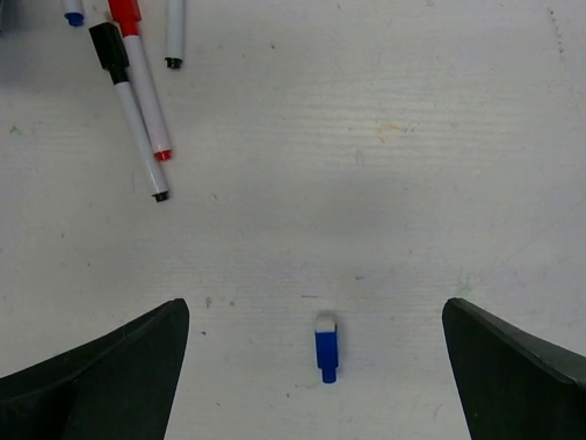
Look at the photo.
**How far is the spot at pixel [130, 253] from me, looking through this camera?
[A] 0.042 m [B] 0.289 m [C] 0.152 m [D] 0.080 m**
[B]

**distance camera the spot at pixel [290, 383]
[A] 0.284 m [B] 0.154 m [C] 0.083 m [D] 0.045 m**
[A]

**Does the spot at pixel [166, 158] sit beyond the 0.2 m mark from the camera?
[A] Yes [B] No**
[A]

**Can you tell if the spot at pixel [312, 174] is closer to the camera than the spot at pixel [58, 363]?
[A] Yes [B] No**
[B]

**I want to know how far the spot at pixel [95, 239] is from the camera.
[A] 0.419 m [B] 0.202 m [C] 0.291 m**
[C]

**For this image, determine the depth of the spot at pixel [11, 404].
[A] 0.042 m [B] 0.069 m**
[B]

